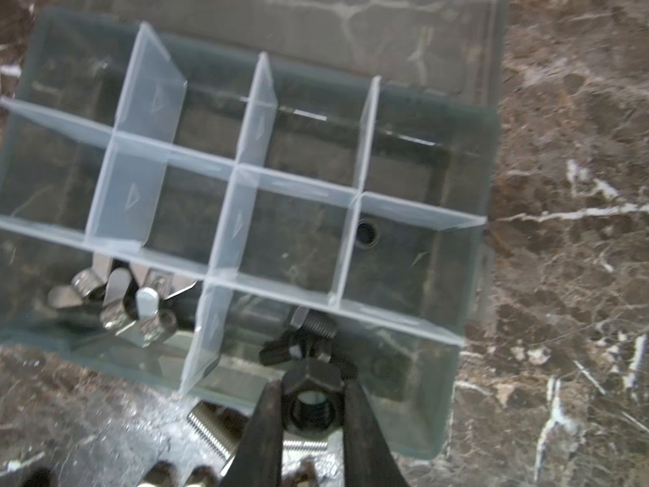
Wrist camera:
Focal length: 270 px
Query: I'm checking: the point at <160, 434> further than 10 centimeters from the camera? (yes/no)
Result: yes
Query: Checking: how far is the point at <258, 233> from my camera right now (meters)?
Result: Its depth is about 0.207 meters.
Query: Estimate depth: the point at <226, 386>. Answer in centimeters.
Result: 16.9 centimeters or so.
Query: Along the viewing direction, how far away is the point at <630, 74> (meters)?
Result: Maybe 0.229 meters.
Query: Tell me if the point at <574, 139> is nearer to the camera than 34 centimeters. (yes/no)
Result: yes
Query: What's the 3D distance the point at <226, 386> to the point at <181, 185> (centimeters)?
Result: About 14.0 centimeters apart.
